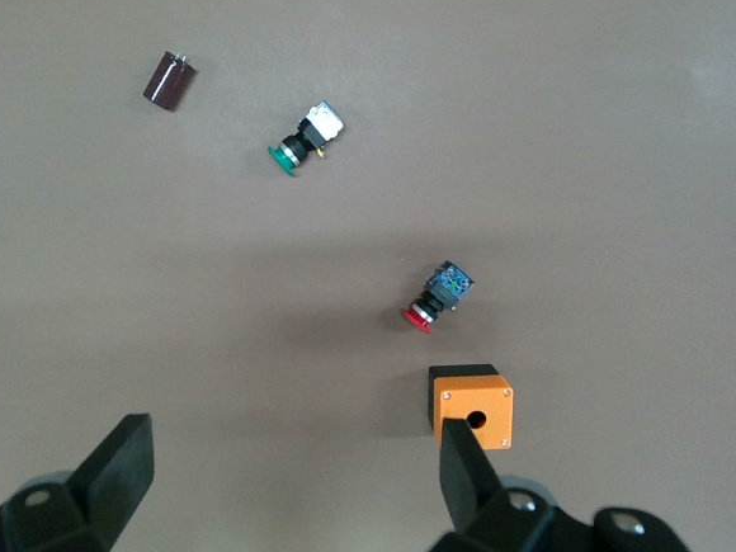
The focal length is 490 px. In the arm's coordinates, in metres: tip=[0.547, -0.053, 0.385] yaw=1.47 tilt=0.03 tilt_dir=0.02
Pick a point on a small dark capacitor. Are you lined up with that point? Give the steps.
Small dark capacitor: at (173, 75)
Going straight down, the gripper lands at: (318, 251)
Offset right in the picture ≈ -0.142 m
Offset up in the picture ≈ 0.185 m
Picture right, in the arm's axes = (cos(yaw), sin(yaw)) = (cos(1.47), sin(1.47)) = (0.101, 0.995)
Picture up, in the arm's axes = (-sin(yaw), cos(yaw)) = (-0.995, 0.101)
Move = offset right × picture right + offset up × picture up = -0.142 × (0.101, 0.995) + 0.185 × (-0.995, 0.101) = (-0.198, -0.123) m
New position = tip + move = (0.547, -0.053) + (-0.198, -0.123) = (0.349, -0.176) m
Length of the move = √((-0.198)² + (-0.123)²) = 0.233 m
Lined up (within 0.02 m)? 0.233 ≥ 0.02, so no
